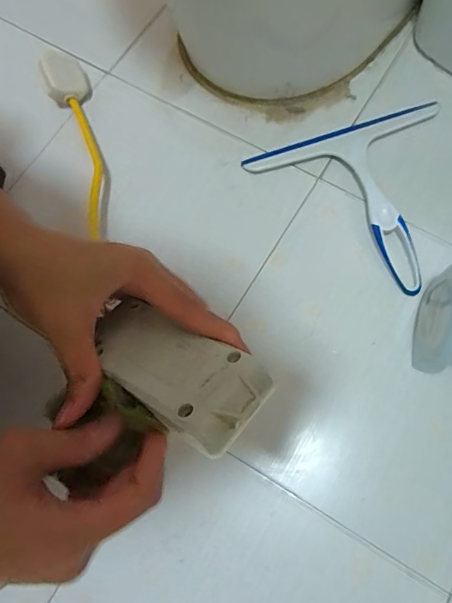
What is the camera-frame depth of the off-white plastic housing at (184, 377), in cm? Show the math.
Edges: (102, 317), (250, 420)
True size across the line of sight: about 10.9 cm
Size in pixels = sqrt((250 - 102)^2 + (420 - 317)^2) = 180 px
Focal length: about 420 px
Distance = focal length * true size / size in pixels = 420 * 10.9 / 180 = 25.4 cm
